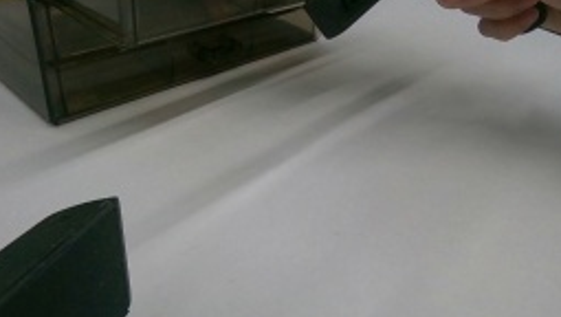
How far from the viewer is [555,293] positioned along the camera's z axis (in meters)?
0.22

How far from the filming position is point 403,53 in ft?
1.38

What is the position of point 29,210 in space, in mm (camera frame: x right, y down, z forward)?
(-113, 24, 223)

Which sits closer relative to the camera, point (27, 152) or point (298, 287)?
point (298, 287)

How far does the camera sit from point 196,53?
1.067ft

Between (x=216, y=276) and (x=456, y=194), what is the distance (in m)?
0.15

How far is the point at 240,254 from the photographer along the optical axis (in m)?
0.22

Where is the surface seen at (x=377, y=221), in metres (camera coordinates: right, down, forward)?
(0.051, 0.033, 0.246)

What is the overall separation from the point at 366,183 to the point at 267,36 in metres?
0.16

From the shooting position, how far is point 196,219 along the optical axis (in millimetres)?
232

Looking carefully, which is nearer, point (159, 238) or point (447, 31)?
point (159, 238)

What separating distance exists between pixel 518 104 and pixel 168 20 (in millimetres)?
277

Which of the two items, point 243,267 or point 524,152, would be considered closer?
point 243,267

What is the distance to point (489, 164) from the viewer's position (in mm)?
303

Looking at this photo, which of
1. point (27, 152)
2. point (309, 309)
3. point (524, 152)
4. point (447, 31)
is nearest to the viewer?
point (309, 309)

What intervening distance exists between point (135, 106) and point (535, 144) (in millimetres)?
274

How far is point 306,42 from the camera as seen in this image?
40.7 cm

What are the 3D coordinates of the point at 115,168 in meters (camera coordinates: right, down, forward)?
(-0.084, 0.005, 0.253)

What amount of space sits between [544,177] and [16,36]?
320 millimetres

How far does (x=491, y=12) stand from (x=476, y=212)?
0.12m

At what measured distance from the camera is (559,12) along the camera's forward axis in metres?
0.29

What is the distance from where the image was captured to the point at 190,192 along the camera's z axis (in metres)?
0.25

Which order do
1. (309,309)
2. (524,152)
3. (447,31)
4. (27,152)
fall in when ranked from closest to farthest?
(309,309) → (27,152) → (524,152) → (447,31)
